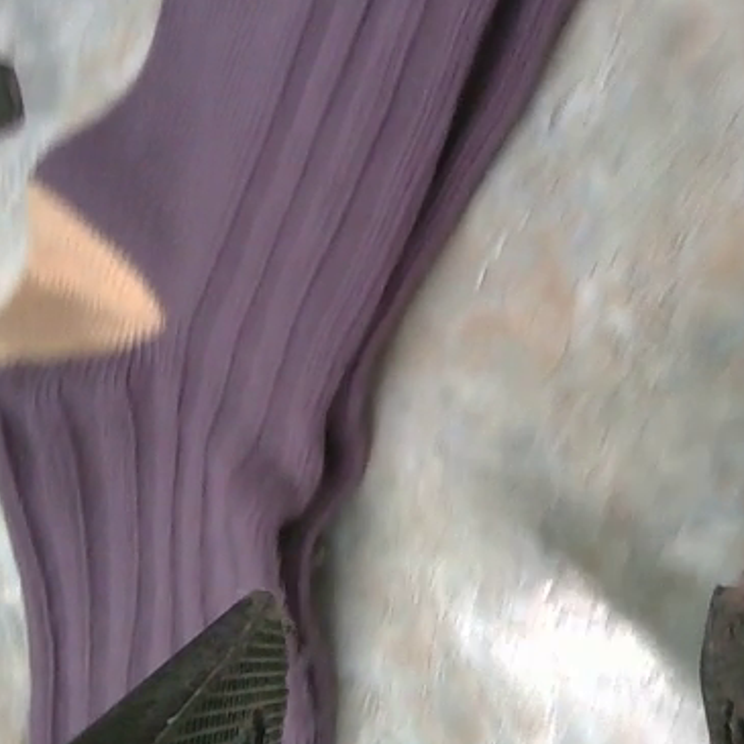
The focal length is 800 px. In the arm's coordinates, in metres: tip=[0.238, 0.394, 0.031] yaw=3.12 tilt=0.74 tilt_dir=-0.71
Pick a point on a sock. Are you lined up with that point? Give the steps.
Sock: at (235, 235)
Going straight down, the gripper lands at: (582, 587)
Error right in the image ~ -0.057 m
Error up in the image ~ 0.052 m
Image right, in the arm's axes = (cos(yaw), sin(yaw)) = (cos(3.12), sin(3.12)) = (-1.000, 0.022)
Image up, in the arm's axes = (-sin(yaw), cos(yaw)) = (-0.022, -1.000)
Move = error right * image right + error up * image up = -0.057 * (-1.000, 0.022) + 0.052 * (-0.022, -1.000) = (0.056, -0.053) m
Target = tip + move = (0.238, 0.394) + (0.056, -0.053) = (0.294, 0.341) m
Distance to move = sqrt(0.056**2 + (-0.053)**2) = 0.077 m
Lined up (within 0.02 m)? 0.077 >= 0.02, so no
